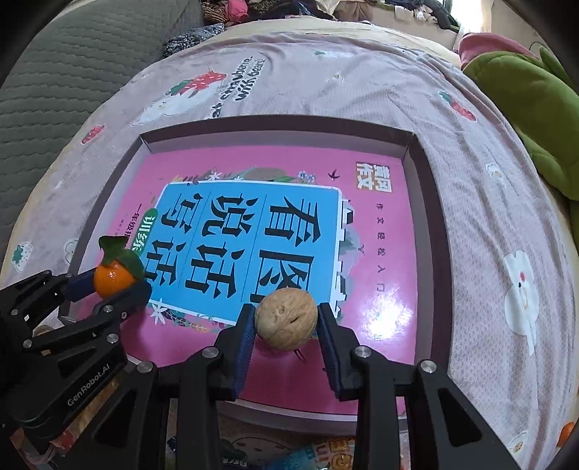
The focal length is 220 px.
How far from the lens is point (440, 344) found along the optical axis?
97 millimetres

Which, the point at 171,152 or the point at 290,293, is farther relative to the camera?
the point at 171,152

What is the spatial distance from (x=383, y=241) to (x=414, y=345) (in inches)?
2.94

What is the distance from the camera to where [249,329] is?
9.6 cm

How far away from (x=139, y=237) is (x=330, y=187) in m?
0.172

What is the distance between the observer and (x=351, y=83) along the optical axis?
0.796 feet

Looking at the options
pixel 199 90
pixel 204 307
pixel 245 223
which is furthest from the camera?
pixel 199 90

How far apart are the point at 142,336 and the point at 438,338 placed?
201 mm

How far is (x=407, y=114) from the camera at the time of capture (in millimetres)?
209

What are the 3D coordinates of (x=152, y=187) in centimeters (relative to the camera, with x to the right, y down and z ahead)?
(-14.0, -6.8, 19.2)

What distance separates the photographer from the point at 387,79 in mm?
245

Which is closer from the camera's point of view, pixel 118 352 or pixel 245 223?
pixel 118 352

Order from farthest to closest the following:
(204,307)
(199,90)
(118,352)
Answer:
(199,90) → (204,307) → (118,352)

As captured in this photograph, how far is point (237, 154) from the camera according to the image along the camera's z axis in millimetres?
193

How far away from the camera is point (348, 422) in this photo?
91mm

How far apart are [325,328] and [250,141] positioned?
181 mm

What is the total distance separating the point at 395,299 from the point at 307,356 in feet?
0.219

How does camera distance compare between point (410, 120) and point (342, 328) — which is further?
point (410, 120)

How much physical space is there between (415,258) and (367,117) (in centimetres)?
17.5

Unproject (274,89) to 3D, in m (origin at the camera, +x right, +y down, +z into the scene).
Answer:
(-0.017, -0.226, 0.246)

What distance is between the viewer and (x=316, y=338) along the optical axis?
126mm

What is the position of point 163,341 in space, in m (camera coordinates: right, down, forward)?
(-0.088, 0.063, 0.131)

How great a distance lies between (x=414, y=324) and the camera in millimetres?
121
